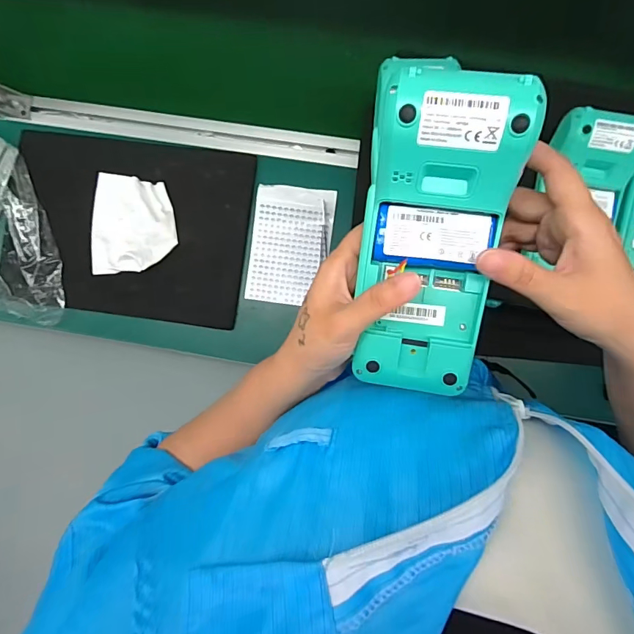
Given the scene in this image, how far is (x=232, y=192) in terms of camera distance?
586 mm

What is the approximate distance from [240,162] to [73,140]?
0.240 m

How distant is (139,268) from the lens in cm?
58.1

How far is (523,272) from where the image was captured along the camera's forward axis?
22.7cm

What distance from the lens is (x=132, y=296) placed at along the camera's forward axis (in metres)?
0.582

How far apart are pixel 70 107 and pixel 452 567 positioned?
75.4 centimetres

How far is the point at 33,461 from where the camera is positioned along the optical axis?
1619mm

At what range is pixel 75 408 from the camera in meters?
1.697

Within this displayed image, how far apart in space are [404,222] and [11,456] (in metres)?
1.867

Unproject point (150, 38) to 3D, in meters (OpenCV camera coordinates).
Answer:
(-0.279, -0.465, 0.698)

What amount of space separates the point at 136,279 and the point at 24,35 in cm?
39.7

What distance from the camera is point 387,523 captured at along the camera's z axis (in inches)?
8.05

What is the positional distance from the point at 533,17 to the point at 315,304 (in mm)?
808

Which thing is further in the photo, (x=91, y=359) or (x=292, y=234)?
(x=91, y=359)

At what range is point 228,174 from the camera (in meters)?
0.585

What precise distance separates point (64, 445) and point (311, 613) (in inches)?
73.61

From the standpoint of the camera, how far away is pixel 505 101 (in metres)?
0.195

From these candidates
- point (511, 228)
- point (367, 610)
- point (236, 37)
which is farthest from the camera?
point (236, 37)

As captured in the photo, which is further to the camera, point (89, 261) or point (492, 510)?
point (89, 261)

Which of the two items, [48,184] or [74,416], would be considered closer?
[48,184]

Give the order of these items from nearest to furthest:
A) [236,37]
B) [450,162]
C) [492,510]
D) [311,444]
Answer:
1. [492,510]
2. [450,162]
3. [311,444]
4. [236,37]

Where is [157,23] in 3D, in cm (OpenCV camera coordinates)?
(-26.5, -48.7, 69.3)

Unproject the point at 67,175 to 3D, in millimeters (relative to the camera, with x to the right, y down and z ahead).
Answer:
(-353, -200, 592)
